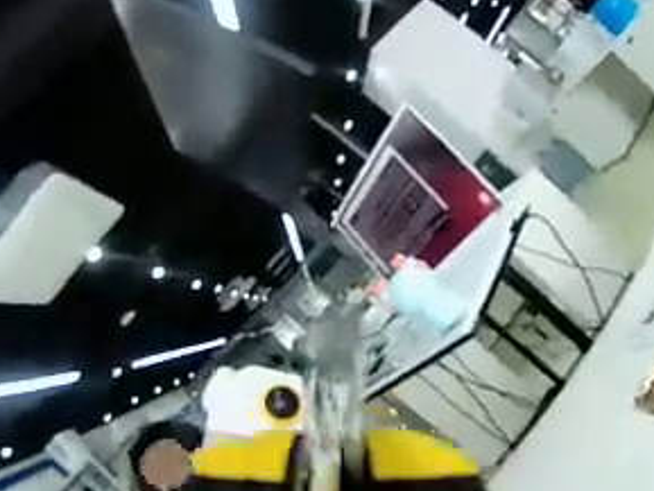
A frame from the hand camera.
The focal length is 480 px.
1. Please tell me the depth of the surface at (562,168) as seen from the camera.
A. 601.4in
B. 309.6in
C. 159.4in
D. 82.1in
C
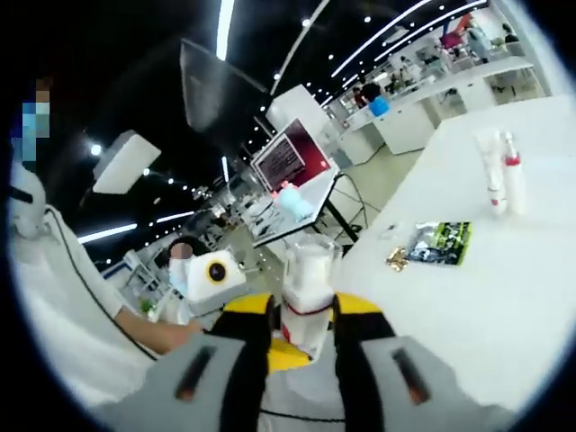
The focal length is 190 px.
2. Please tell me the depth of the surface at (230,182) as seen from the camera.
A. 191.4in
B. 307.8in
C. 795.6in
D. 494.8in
A
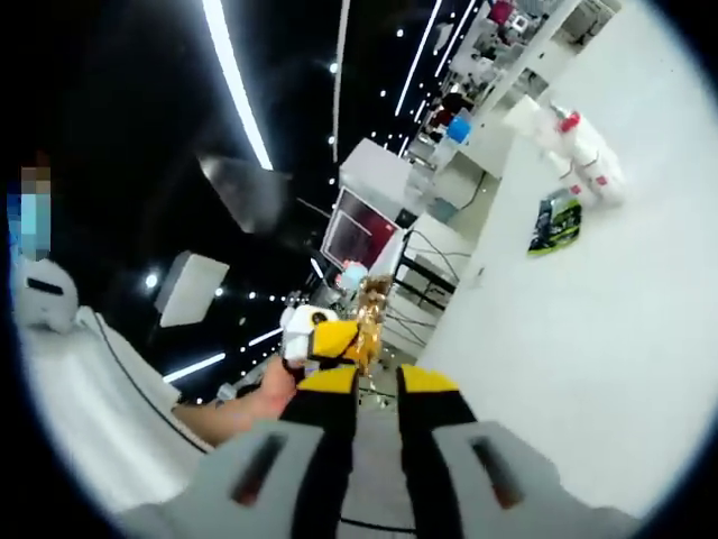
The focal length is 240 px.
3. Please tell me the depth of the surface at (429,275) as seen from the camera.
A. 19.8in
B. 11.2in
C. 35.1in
C
